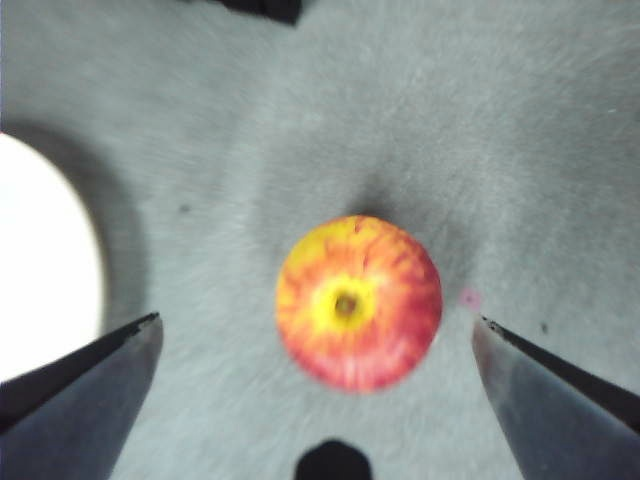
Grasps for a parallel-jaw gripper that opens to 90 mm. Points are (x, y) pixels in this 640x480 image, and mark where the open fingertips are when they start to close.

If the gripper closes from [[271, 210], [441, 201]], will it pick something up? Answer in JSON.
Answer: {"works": false, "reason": "slips"}

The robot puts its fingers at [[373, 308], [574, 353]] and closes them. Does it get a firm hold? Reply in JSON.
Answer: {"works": false, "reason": "finger_hits_object"}

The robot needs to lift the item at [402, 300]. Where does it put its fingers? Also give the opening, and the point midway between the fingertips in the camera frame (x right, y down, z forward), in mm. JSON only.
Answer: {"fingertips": [[302, 217], [419, 388]], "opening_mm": 90, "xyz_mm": [13, 27, 199]}

